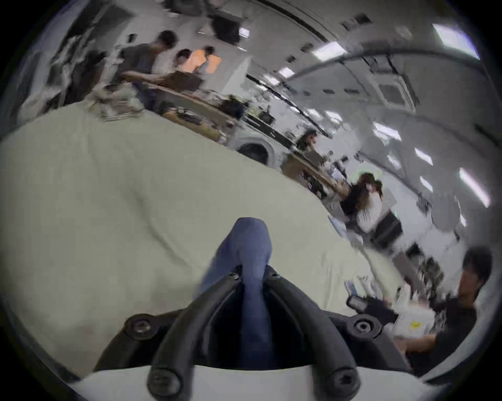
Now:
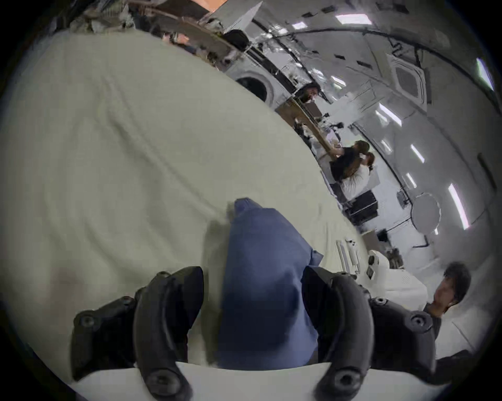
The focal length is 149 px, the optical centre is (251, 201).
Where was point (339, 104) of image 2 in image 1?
[339, 138]
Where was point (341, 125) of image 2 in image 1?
[346, 158]
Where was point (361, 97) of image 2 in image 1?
[357, 124]
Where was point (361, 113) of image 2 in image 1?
[361, 140]
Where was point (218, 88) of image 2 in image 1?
[223, 174]
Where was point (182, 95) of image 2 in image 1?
[197, 196]
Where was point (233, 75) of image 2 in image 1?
[234, 145]
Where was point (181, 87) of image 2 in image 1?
[194, 188]
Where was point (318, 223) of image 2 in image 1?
[319, 273]
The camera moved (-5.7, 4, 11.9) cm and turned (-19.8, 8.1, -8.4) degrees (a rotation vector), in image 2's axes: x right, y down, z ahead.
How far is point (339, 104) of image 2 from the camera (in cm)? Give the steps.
In image 1: (339, 138)
Lens distortion: too large to triangulate
Depth ~ 484.9 cm
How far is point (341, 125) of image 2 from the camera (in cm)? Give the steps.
In image 1: (346, 158)
Lens distortion: too large to triangulate
Depth ~ 350.9 cm
